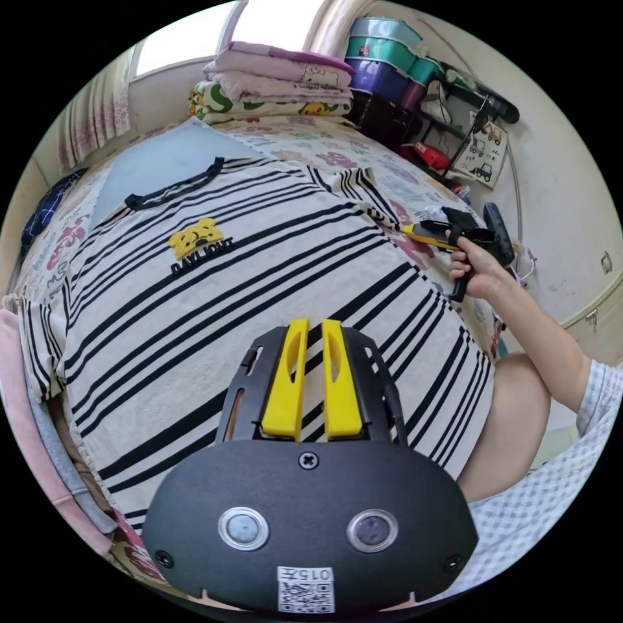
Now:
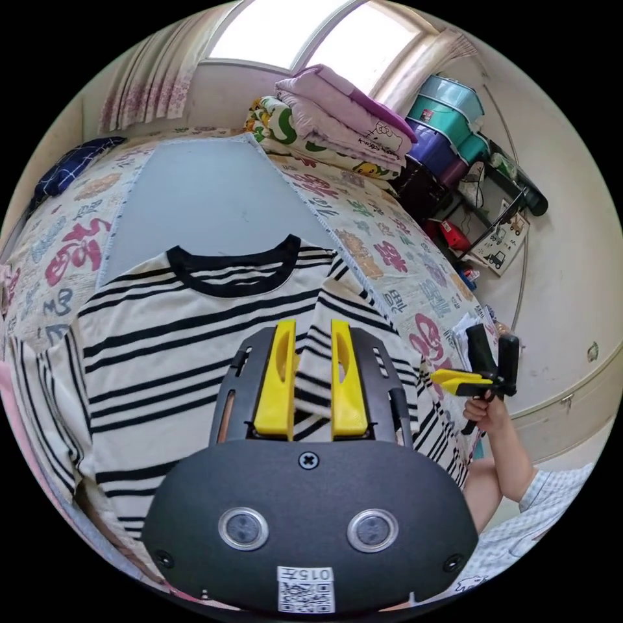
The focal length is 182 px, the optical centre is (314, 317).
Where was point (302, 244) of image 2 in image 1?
[226, 160]
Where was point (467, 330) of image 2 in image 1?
[443, 208]
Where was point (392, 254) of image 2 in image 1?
[339, 159]
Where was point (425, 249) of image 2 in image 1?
[388, 159]
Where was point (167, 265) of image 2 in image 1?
[125, 205]
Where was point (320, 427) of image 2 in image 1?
[229, 267]
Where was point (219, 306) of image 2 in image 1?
[156, 211]
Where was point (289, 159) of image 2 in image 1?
[233, 122]
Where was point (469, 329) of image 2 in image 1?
[446, 208]
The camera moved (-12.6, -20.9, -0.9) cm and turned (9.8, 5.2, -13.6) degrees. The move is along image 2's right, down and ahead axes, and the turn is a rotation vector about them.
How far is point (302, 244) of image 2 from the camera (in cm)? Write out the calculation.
Same point in image 1: (226, 160)
Lens distortion: too large to triangulate
Depth by eye ≈ 35.9 cm
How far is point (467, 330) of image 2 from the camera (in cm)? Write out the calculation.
Same point in image 1: (443, 208)
Lens distortion: too large to triangulate
Depth by eye ≈ 51.5 cm
